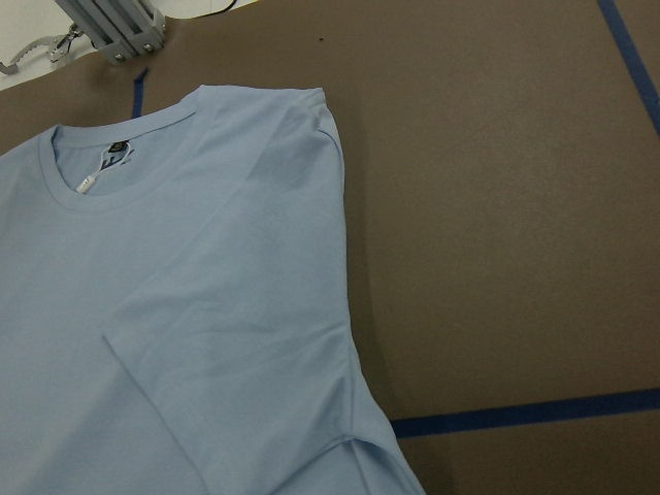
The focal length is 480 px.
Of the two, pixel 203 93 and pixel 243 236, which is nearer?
pixel 243 236

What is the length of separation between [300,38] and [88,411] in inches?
13.59

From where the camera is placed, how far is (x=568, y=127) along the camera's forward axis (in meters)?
0.315

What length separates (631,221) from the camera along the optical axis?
0.280m

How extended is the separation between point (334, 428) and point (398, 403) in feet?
0.131

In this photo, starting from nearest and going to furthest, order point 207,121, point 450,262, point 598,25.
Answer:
point 450,262 < point 598,25 < point 207,121

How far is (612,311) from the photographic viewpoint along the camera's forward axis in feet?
0.864

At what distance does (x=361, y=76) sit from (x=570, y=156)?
0.563ft

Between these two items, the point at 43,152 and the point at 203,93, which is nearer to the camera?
the point at 203,93

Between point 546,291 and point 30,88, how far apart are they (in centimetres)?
54.9

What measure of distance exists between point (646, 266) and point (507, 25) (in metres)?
0.209

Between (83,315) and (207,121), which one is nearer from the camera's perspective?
(83,315)

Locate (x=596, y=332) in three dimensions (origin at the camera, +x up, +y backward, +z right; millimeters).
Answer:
(-48, -261, 145)

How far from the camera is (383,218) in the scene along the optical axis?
1.079ft

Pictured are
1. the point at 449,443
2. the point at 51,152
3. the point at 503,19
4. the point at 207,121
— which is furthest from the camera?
the point at 51,152

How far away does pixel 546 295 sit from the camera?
10.90 inches

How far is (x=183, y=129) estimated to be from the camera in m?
0.422

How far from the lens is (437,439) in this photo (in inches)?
10.36

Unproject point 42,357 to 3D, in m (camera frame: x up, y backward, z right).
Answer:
(-0.085, -0.364, -0.221)

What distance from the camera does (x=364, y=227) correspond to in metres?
0.330

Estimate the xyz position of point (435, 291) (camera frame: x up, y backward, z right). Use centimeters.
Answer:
(-2.8, -29.7, 6.5)

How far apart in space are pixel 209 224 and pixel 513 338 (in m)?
0.230

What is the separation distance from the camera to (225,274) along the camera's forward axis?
345mm
